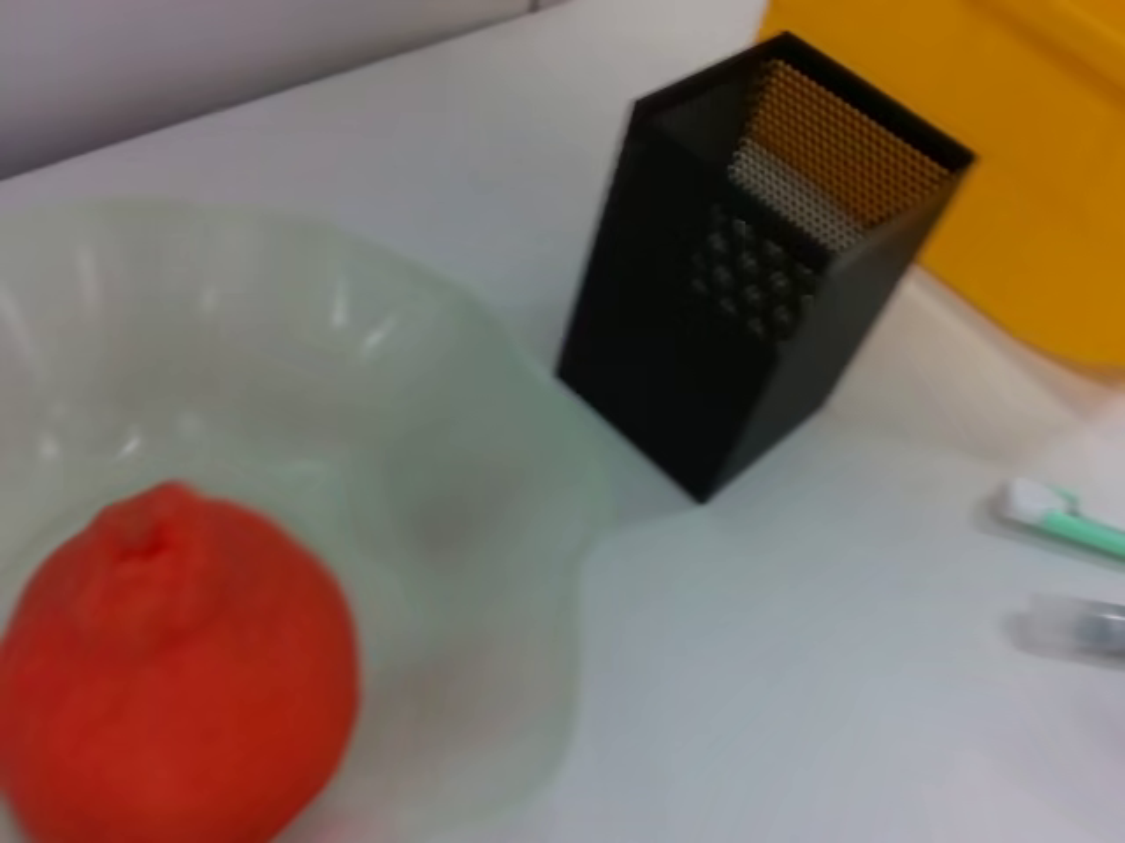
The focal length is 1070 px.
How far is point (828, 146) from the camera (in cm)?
33.5
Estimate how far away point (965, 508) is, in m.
0.368
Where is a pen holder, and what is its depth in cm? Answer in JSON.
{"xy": [725, 285], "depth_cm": 29.6}
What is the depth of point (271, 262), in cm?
31.1
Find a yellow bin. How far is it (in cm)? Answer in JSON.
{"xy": [1022, 78], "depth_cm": 37.2}
